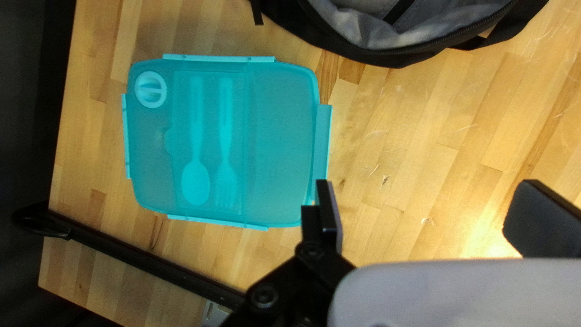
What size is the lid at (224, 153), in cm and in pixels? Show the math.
Real span ≈ 17.9 cm
Edge pixels: (223, 224), (227, 56)
Apparent span = √((227 - 223)² + (224 - 56)²) = 168 px
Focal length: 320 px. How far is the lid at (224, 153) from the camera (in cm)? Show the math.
Distance = focal length × real span / apparent span = 320 × 17.9 / 168 = 34.1 cm
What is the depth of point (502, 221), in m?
0.390
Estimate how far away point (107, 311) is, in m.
0.542
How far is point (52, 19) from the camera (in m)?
0.560
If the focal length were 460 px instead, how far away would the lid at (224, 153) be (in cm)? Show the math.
Distance = focal length × real span / apparent span = 460 × 17.9 / 168 = 49.0 cm
